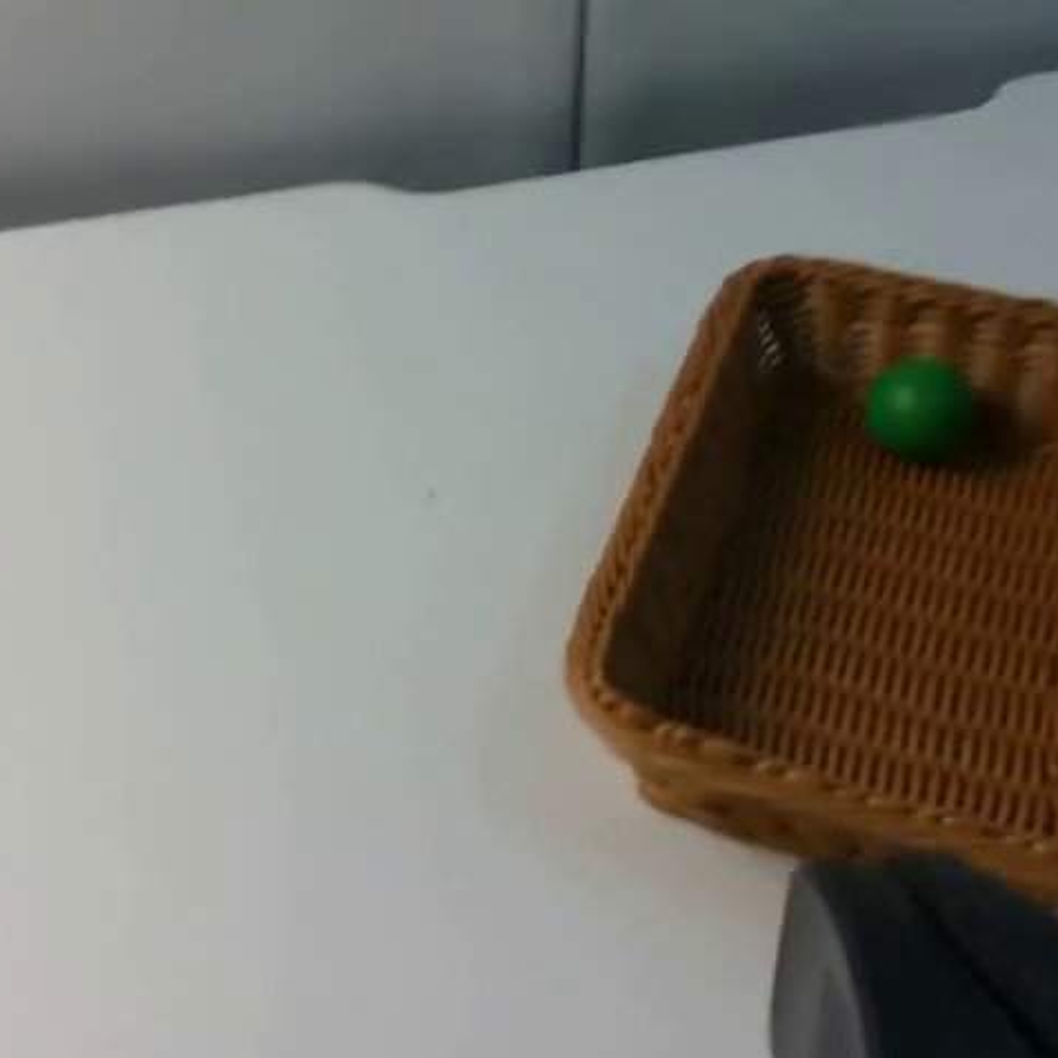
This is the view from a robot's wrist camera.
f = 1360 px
<question>Relative to the ball, is the camera's pointing error a leftward one?
A: no
B: yes</question>
<answer>B</answer>
<question>Sliding the ball straight sideways out of the frame, which way is the shorter trip, right or left?
A: left
B: right</question>
<answer>B</answer>
